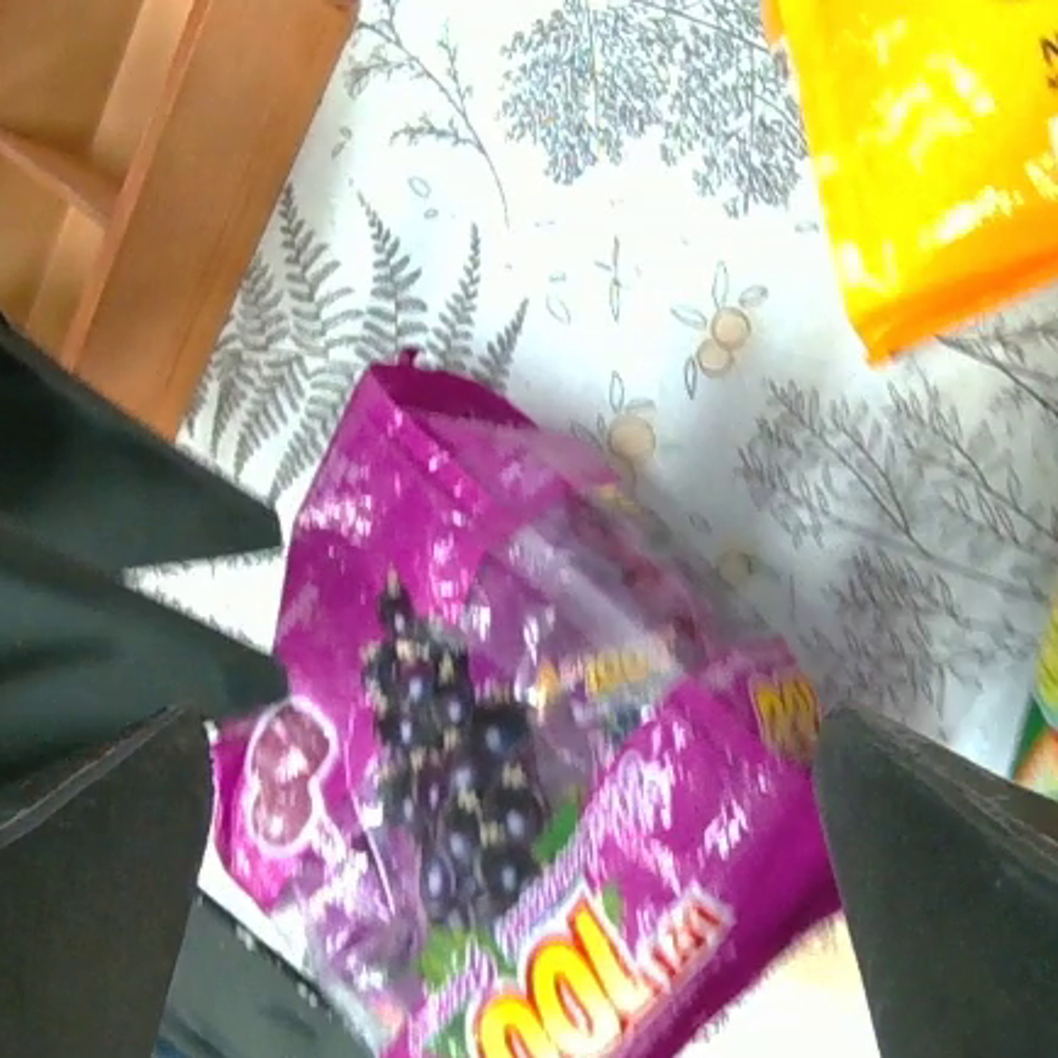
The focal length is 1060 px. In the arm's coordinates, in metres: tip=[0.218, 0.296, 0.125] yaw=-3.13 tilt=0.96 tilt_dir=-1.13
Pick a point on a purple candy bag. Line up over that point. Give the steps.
Purple candy bag: at (518, 810)
Spot straight below the gripper: (683, 682)
Error right in the image ≈ -0.037 m
Error up in the image ≈ -0.029 m
Image right, in the arm's axes = (cos(yaw), sin(yaw)) = (cos(-3.13), sin(-3.13)) = (-1.000, -0.012)
Image up, in the arm's axes = (-sin(yaw), cos(yaw)) = (0.012, -1.000)
Move = error right · image right + error up · image up = -0.037 · (-1.000, -0.012) + (-0.029) · (0.012, -1.000) = (0.037, 0.029) m
New position = tip + move = (0.218, 0.296) + (0.037, 0.029) = (0.255, 0.325) m
Distance to move = √(0.037² + 0.029²) = 0.047 m
Lined up to begin with (within 0.02 m)? 0.047 ≥ 0.02, so no
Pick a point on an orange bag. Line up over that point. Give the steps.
Orange bag: at (1012, 115)
Spot straight below the gripper: (683, 682)
Error right in the image ≈ 0.057 m
Error up in the image ≈ 0.096 m
Image right, in the arm's axes = (cos(yaw), sin(yaw)) = (cos(-3.13), sin(-3.13)) = (-1.000, -0.012)
Image up, in the arm's axes = (-sin(yaw), cos(yaw)) = (0.012, -1.000)
Move = error right · image right + error up · image up = 0.057 · (-1.000, -0.012) + 0.096 · (0.012, -1.000) = (-0.056, -0.097) m
New position = tip + move = (0.218, 0.296) + (-0.056, -0.097) = (0.162, 0.199) m
Distance to move = √((-0.056)² + (-0.097)²) = 0.112 m
Lined up to begin with (within 0.02 m)? 0.112 ≥ 0.02, so no
